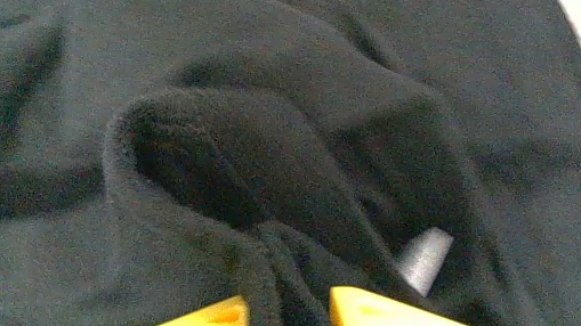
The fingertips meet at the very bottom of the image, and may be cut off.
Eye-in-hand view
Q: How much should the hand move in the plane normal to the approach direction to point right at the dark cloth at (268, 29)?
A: It's 0.01 meters to the left and 0.04 meters up.
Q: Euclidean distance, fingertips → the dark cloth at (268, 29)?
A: 0.09 meters in a straight line.
